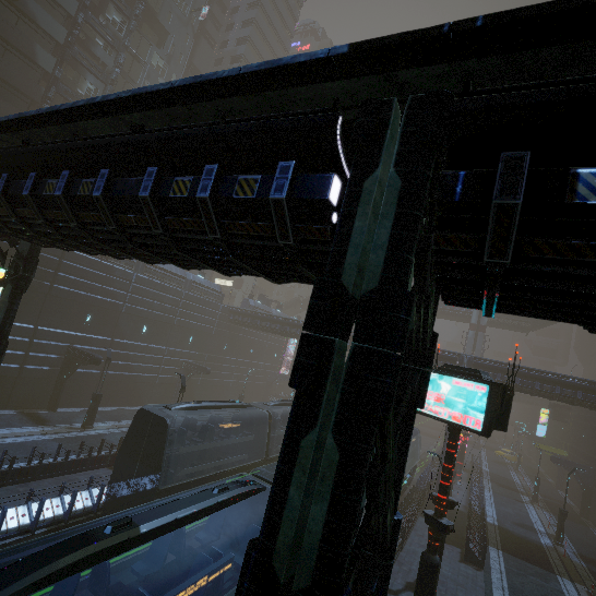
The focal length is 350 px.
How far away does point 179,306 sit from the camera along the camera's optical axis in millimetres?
36060

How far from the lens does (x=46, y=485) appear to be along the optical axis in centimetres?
1623

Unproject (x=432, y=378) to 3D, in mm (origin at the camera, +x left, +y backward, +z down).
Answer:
(-4423, -11355, 2637)

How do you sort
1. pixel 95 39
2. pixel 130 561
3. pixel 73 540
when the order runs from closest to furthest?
pixel 73 540 → pixel 130 561 → pixel 95 39

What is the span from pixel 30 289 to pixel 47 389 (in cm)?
771

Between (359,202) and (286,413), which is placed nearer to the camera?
(359,202)

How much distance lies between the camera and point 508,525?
1035 inches

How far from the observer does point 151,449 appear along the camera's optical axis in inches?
565

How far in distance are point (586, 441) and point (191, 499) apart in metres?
48.4

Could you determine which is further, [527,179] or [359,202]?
[359,202]

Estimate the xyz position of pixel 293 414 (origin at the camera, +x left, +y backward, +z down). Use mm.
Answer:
(52, -3836, 1285)

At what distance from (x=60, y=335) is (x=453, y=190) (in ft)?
99.3

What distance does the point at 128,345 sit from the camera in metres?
31.5

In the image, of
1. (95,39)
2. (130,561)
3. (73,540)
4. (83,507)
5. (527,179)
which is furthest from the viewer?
(95,39)

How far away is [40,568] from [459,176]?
7374 mm

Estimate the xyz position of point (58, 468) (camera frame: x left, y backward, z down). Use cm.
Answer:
(1177, -1722, 841)

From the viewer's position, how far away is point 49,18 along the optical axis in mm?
31160

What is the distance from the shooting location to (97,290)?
28.4 metres

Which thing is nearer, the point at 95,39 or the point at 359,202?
the point at 359,202

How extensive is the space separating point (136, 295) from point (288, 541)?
1256 inches

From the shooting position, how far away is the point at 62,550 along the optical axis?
520 centimetres

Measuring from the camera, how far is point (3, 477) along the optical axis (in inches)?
601

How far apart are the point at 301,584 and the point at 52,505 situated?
1535 cm
